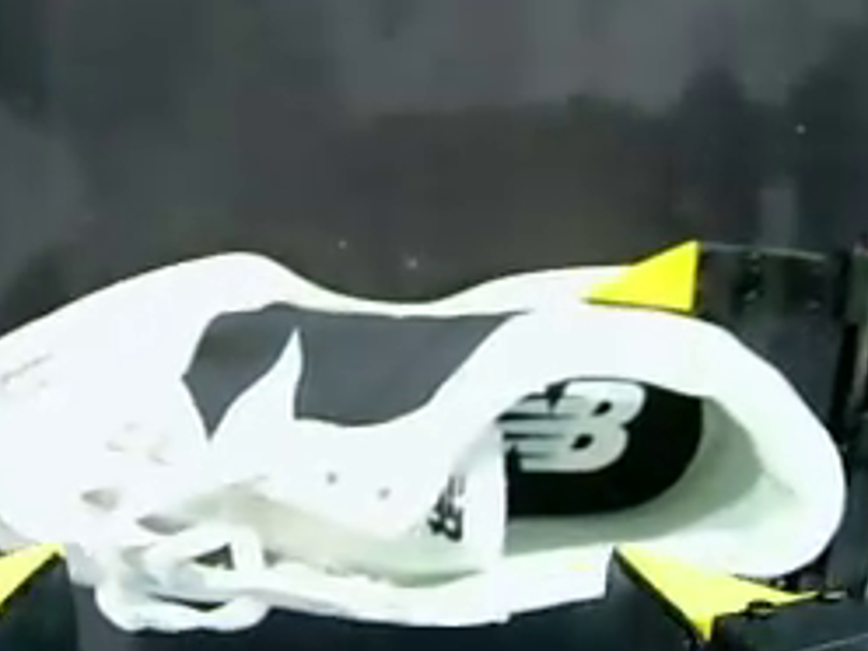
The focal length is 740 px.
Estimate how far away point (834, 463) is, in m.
0.14
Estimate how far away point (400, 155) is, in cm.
26.2
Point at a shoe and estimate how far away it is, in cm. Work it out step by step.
Pixel: (243, 439)
Edge pixels: (386, 306), (386, 621)
Apparent size = 621 - 306 = 315 px
Actual size ~ 8.6 cm
Depth = focal length * actual size / apparent size = 740 * 8.6 / 315 = 20.2 cm
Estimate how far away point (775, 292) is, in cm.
19.7
